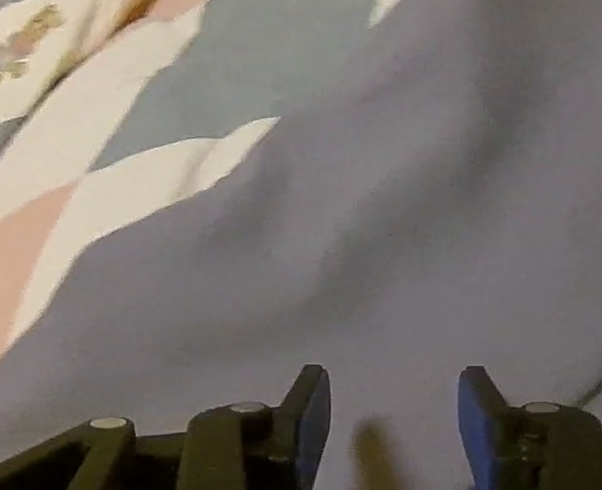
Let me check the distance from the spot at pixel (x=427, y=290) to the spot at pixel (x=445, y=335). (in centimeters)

1.7

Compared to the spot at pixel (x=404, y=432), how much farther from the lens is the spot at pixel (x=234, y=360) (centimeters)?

3.5

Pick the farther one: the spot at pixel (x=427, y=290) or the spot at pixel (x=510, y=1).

spot at pixel (x=510, y=1)

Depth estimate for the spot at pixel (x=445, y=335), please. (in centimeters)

19.7

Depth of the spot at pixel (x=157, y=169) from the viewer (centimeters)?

29.0

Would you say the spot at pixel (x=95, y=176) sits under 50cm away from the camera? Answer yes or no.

yes

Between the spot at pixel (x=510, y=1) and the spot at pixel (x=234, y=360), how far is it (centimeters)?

17.9

